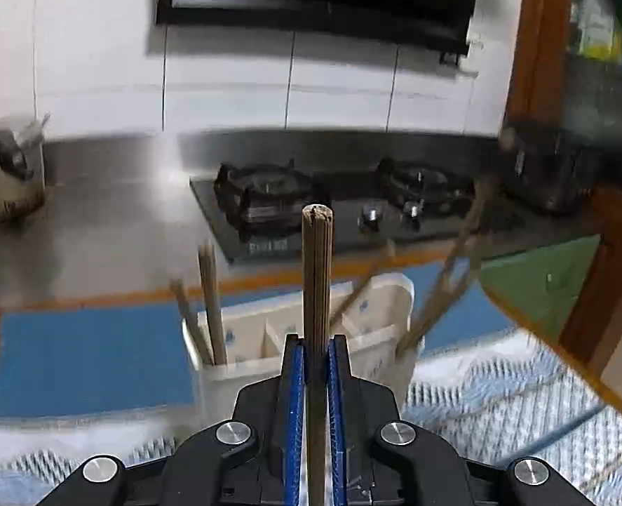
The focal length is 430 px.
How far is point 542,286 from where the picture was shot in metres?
1.053

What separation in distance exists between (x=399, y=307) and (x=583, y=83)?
1294mm

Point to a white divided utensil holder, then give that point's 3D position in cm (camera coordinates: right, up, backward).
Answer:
(243, 347), at (-5.3, -7.3, -33.1)

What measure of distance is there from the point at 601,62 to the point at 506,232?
2.473ft

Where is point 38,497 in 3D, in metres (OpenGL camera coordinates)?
(-0.231, -0.209, -0.270)

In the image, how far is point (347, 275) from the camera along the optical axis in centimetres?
68.2

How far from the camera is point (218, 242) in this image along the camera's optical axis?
2.497 feet

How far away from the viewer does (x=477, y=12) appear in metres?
1.185

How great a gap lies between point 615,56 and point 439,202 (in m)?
0.818

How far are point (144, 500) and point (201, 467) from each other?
1.3 cm

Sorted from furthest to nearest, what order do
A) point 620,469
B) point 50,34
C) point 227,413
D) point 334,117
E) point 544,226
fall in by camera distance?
point 334,117 > point 544,226 > point 50,34 > point 620,469 > point 227,413

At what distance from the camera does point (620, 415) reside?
405mm

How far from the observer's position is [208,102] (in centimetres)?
101.9

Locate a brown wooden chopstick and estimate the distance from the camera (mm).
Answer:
(315, 262), 113 mm

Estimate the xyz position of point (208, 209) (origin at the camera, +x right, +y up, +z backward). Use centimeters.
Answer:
(-21.5, 9.1, -88.9)

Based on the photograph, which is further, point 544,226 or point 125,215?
point 544,226

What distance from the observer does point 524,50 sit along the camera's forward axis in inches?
50.33

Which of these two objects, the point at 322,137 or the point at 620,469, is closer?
the point at 620,469

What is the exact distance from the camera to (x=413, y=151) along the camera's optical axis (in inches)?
51.19
